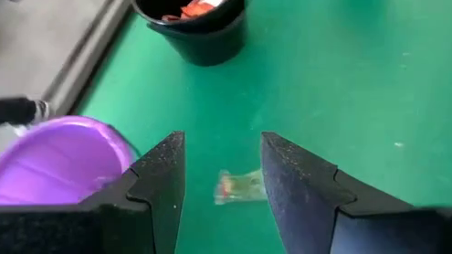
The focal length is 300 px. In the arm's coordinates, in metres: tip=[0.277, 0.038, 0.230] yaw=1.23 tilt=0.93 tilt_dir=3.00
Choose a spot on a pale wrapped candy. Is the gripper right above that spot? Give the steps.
Pale wrapped candy: at (239, 186)
Going straight down, the gripper lands at: (268, 227)
Gap right in the picture ≈ -0.026 m
Gap up in the picture ≈ 0.043 m
Picture right, in the arm's axes = (cos(yaw), sin(yaw)) = (cos(1.23), sin(1.23)) = (0.334, 0.942)
Picture up, in the arm's axes = (-sin(yaw), cos(yaw)) = (-0.942, 0.334)
Move = gap right · picture right + gap up · picture up = -0.026 · (0.334, 0.942) + 0.043 · (-0.942, 0.334) = (-0.049, -0.010) m
Target = tip + move = (0.277, 0.038) + (-0.049, -0.010) = (0.228, 0.028) m
Length of the move = √((-0.049)² + (-0.010)²) = 0.050 m
Lined up (within 0.02 m)? 0.050 ≥ 0.02, so no
